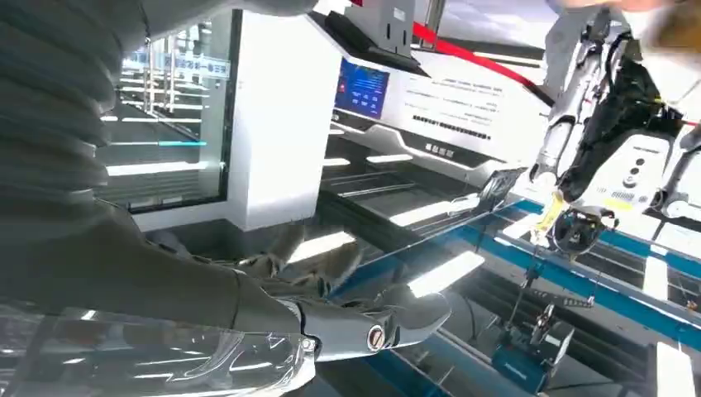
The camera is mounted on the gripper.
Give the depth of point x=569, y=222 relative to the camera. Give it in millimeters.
~1803mm

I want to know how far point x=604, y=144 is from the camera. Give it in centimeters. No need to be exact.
~159cm

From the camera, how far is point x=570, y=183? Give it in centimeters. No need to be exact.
~168cm

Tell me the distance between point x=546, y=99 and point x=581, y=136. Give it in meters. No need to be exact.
~1.40m

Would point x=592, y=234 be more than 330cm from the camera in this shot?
no

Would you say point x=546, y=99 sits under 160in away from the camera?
yes

